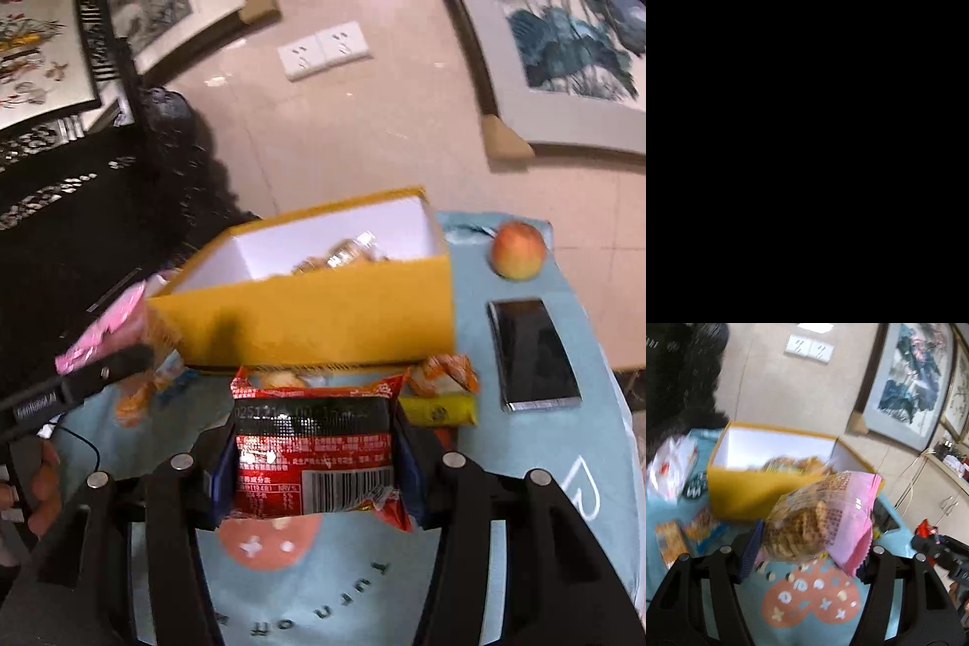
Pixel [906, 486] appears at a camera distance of 1047mm.
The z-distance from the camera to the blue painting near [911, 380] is 500mm.
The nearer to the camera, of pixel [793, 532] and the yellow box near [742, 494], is pixel [793, 532].
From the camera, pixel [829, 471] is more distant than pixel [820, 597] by 162mm.
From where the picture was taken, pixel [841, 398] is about 551mm away.
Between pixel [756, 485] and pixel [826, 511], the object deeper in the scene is pixel [756, 485].
